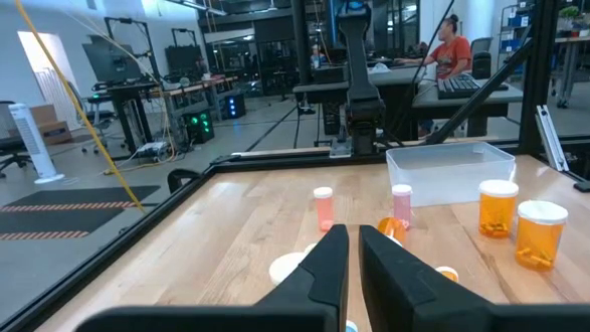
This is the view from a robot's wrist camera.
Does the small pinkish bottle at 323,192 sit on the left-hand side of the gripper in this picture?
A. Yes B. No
A
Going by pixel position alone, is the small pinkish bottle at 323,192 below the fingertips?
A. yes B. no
B
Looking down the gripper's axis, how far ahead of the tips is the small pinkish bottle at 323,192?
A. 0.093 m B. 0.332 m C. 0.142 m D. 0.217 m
B
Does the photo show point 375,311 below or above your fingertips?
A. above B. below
B
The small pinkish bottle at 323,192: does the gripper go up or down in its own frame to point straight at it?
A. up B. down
B
